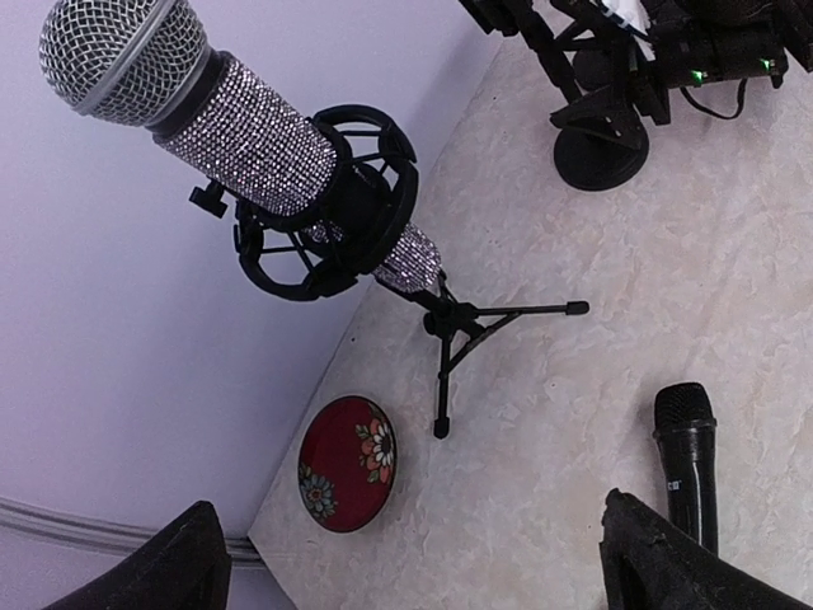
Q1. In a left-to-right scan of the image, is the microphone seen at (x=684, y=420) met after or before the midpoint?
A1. after

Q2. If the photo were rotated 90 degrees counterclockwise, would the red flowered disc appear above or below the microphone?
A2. below

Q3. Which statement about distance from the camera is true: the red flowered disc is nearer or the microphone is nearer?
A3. the microphone is nearer

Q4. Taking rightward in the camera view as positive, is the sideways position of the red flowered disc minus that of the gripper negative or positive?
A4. negative

